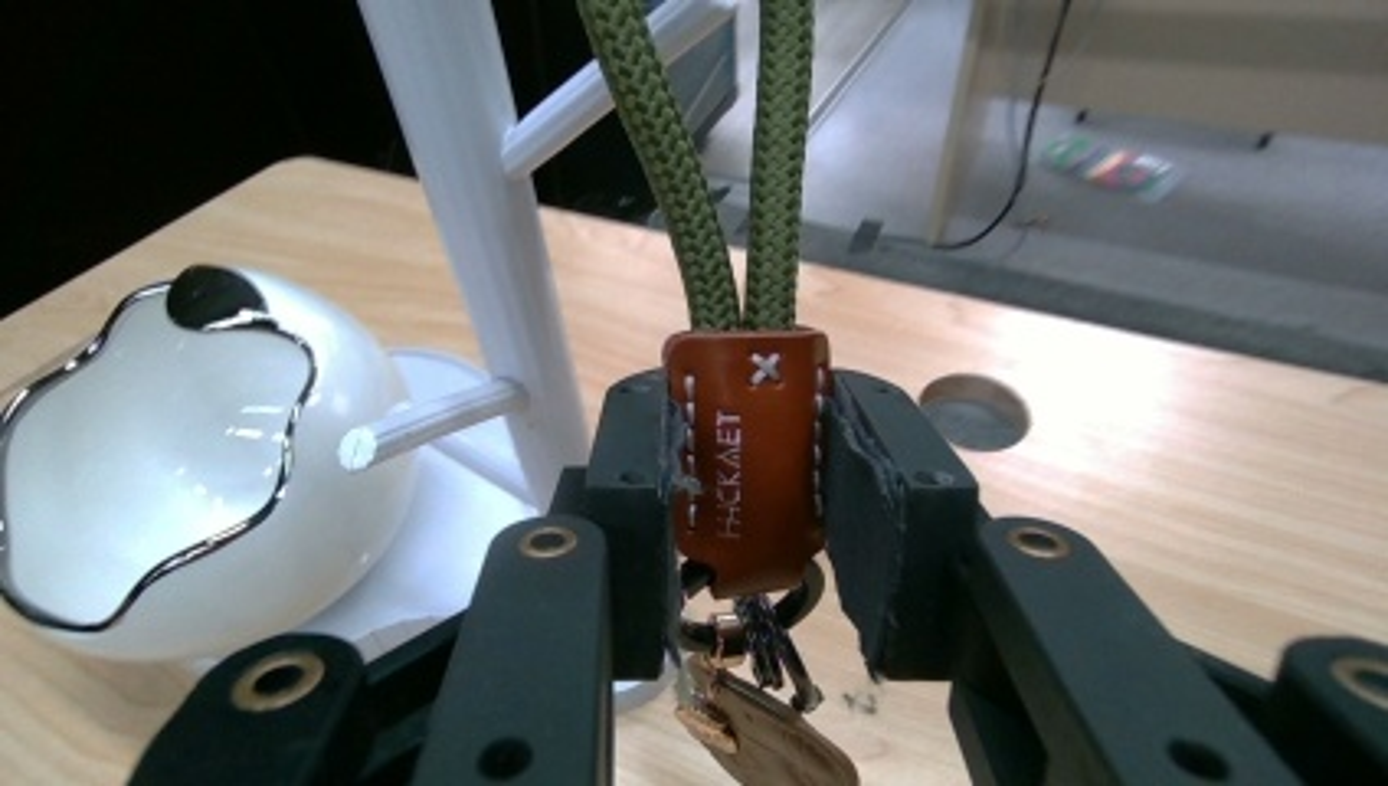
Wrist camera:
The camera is 24.9cm above the table.
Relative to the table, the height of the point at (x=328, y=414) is 9.7cm.
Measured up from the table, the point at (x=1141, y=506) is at 0.0cm.
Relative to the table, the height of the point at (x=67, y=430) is 7.2cm.
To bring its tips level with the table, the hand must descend 16.4cm.
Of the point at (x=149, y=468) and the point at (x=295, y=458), the point at (x=149, y=468) is lower.
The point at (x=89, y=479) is 5.4cm above the table.
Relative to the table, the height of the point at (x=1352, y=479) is 0.0cm.
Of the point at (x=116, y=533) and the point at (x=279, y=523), the point at (x=279, y=523) is higher.
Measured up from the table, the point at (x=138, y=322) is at 9.7cm.
